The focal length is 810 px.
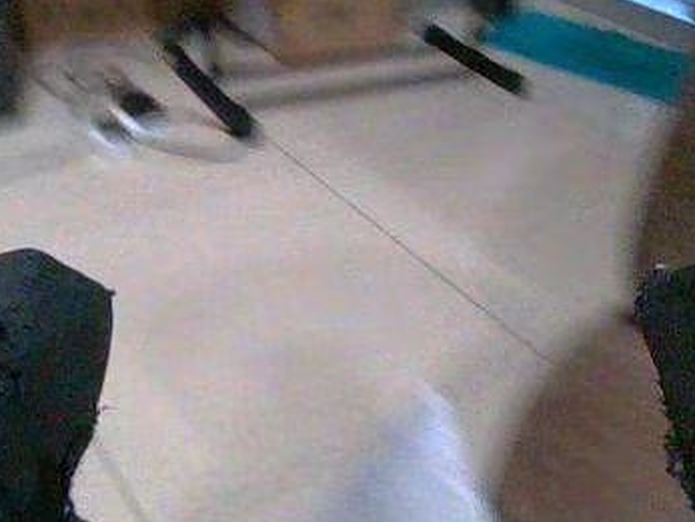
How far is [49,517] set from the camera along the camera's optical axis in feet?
0.252

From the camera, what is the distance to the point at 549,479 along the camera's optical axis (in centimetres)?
47.1

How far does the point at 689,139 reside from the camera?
1.626ft

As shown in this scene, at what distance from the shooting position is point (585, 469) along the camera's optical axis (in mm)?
469

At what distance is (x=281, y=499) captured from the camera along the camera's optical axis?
0.887 meters

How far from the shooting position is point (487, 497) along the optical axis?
0.476 metres

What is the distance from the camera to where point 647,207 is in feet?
1.749

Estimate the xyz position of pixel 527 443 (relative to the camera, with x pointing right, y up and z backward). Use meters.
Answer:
(0.108, -0.109, -0.501)

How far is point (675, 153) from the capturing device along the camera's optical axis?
50.5 cm

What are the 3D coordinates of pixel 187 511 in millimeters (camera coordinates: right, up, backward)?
(-169, -262, -866)

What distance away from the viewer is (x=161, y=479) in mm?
891
